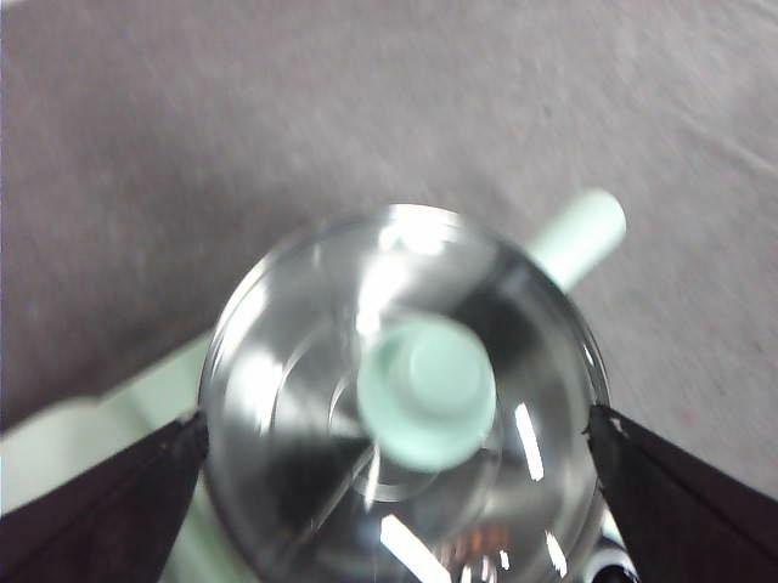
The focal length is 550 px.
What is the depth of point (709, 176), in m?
0.477
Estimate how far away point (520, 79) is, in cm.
47.9
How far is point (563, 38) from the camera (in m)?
0.509
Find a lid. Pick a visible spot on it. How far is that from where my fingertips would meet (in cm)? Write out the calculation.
Where the fingertips would meet: pixel (402, 424), depth ≈ 12.3 cm
Lid: pixel (355, 486), depth ≈ 23.0 cm
Ahead = object depth − fingertip depth = 23.0 − 12.3 = 10.7 cm
Right of the fingertips ≈ -1.9 cm
Down from the fingertips ≈ 5.1 cm
Distance = √(ahead² + right² + down²) = √(10.7² + (-1.9)² + 5.1²) = 12.0 cm
